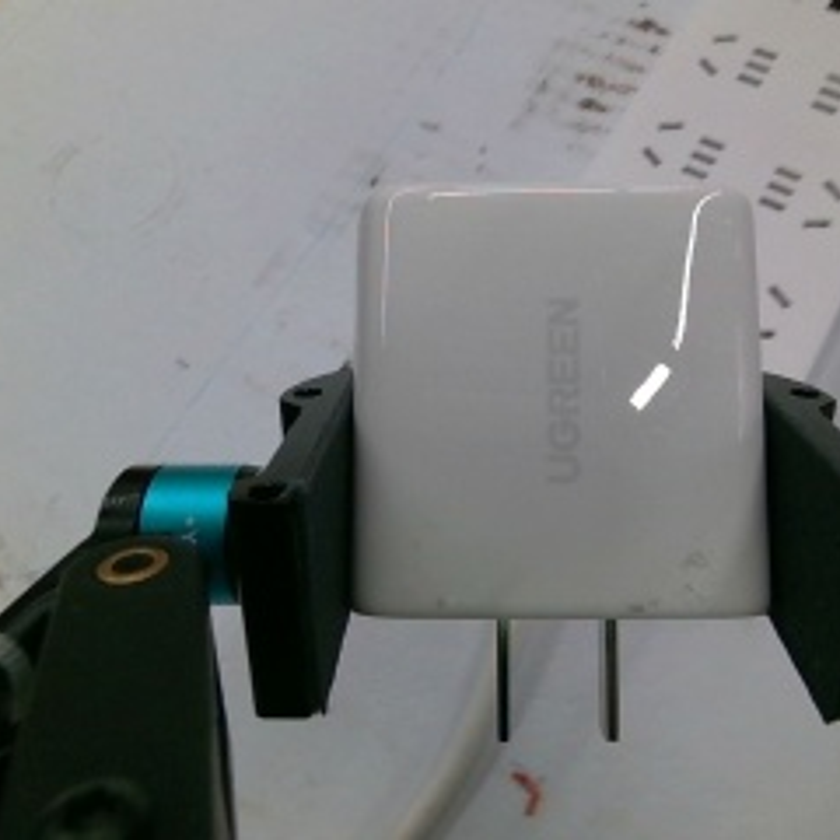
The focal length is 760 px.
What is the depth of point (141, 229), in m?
0.280
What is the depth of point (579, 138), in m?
0.278
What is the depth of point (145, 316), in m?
0.265
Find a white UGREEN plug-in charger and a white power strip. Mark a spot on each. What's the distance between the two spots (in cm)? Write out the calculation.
White UGREEN plug-in charger: pixel (558, 376), depth ≈ 9.2 cm
White power strip: pixel (782, 110), depth ≈ 24.0 cm
Offset across the image ≈ 12.7 cm
Depth offset = 24.0 - 9.2 = 14.8 cm
Straight-line distance = √(offset across the image² + depth offset²) = √(12.7² + 14.8²) = 19.5 cm
